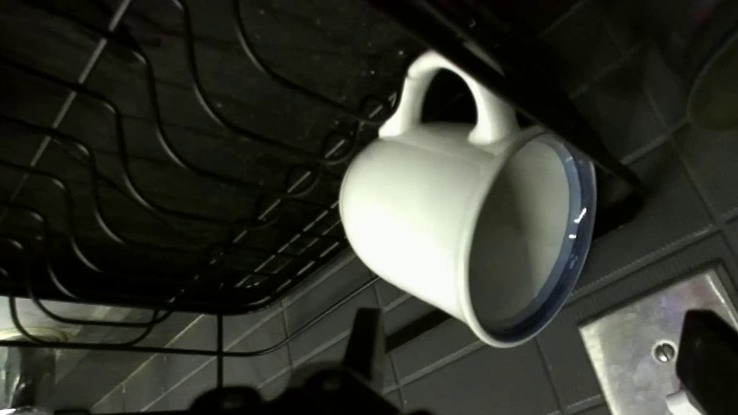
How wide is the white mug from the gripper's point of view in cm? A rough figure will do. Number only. 8
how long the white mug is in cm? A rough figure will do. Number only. 11
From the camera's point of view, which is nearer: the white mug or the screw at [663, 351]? white mug
